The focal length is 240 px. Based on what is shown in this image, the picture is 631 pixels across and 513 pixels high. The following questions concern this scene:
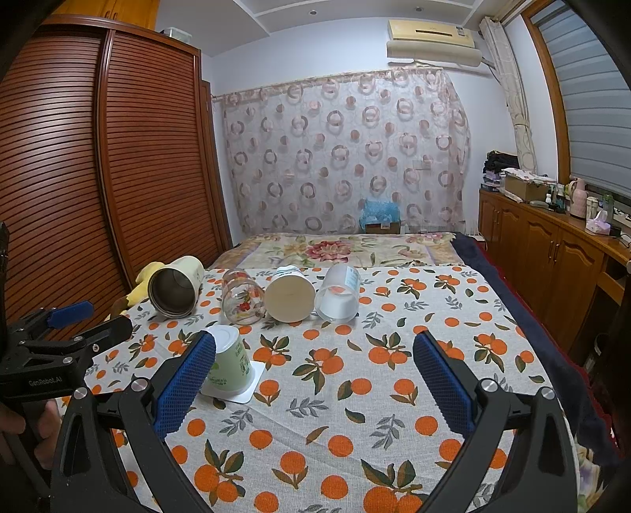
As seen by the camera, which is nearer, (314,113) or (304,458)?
(304,458)

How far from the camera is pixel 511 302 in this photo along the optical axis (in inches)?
26.85

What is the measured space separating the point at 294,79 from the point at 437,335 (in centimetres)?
241.0

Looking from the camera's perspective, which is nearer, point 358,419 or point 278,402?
point 358,419

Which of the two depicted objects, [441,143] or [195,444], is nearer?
[195,444]

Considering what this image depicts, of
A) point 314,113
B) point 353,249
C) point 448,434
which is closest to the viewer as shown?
point 448,434

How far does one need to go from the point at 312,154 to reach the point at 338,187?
392mm

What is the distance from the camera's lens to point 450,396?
0.067 metres

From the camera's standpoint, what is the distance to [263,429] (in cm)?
18.1

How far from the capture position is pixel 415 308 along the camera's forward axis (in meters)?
0.327

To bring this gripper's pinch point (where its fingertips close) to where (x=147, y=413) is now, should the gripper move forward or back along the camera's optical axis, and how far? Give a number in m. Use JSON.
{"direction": "back", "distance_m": 0.079}

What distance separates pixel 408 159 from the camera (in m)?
1.880

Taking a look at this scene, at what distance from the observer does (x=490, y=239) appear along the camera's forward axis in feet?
5.540

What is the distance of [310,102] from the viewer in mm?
1847

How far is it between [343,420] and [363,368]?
68 millimetres

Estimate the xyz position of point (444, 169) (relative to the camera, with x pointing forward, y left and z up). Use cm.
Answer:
(180.2, -114.7, 86.2)

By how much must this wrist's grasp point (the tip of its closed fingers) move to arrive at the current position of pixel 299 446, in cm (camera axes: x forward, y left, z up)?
(3.4, 1.4, -11.4)

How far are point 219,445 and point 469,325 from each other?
323 millimetres

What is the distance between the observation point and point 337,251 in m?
1.339

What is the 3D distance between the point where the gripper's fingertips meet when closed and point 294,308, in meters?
0.204

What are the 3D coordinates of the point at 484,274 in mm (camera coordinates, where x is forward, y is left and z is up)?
(896, -763, -33)

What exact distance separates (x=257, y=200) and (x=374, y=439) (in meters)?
2.399

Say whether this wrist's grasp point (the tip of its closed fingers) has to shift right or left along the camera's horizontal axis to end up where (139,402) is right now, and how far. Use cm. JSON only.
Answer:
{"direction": "left", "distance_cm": 5.5}

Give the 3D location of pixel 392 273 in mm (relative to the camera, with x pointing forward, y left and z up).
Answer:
(438, -144, -12)

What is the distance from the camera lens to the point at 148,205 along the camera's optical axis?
0.900m

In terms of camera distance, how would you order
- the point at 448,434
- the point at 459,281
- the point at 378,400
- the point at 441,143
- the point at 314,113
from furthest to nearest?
the point at 314,113, the point at 441,143, the point at 459,281, the point at 378,400, the point at 448,434

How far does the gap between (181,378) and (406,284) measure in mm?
383
